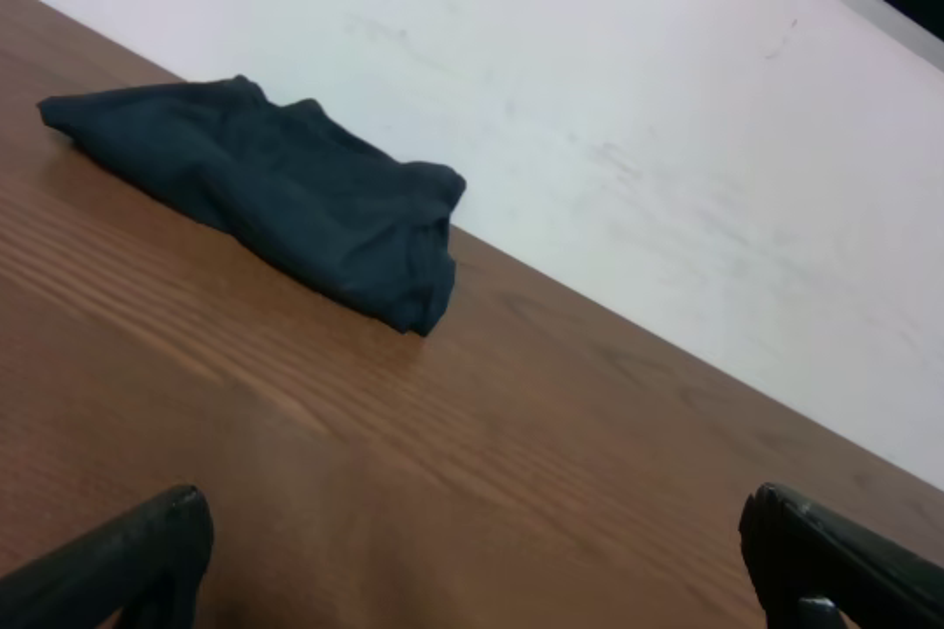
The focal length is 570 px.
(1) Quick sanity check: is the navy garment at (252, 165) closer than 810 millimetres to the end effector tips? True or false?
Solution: true
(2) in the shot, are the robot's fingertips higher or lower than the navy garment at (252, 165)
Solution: lower
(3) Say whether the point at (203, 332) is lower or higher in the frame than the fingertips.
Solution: higher
